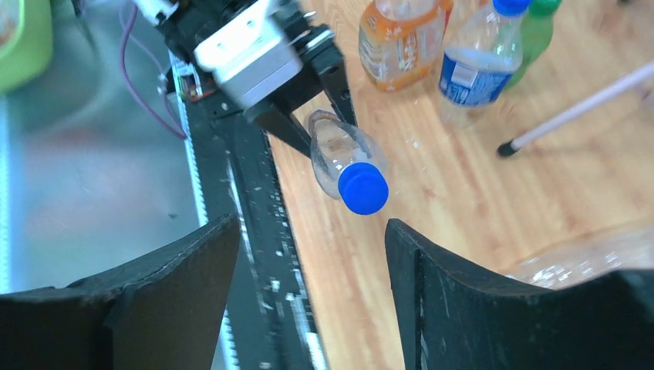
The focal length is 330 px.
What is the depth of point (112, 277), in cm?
7.8
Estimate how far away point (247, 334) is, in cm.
45.4
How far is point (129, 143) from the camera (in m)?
0.567
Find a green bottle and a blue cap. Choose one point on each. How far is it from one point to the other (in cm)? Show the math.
Green bottle: pixel (537, 27), depth ≈ 37.6 cm
Blue cap: pixel (362, 181), depth ≈ 20.8 cm
Gap across the image ≈ 28.3 cm
Depth gap = 37.6 - 20.8 = 16.8 cm
Total distance = √(gap across the image² + depth gap²) = √(28.3² + 16.8²) = 32.9 cm
